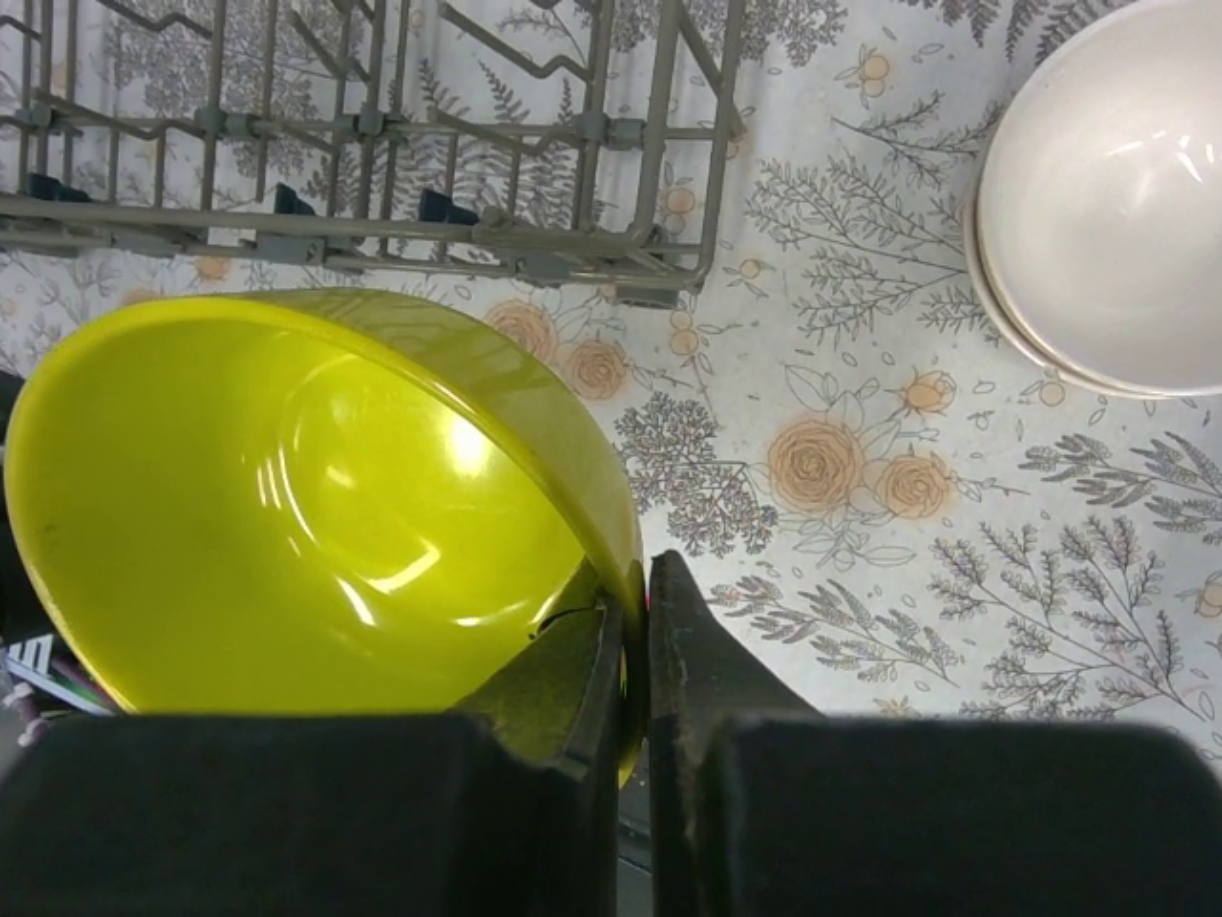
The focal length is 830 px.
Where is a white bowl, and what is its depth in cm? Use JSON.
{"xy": [1203, 191], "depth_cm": 27.7}
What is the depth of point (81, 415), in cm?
13.3
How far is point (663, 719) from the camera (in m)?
0.077
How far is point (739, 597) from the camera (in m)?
0.366
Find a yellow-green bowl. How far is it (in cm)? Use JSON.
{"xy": [316, 486], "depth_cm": 17.7}
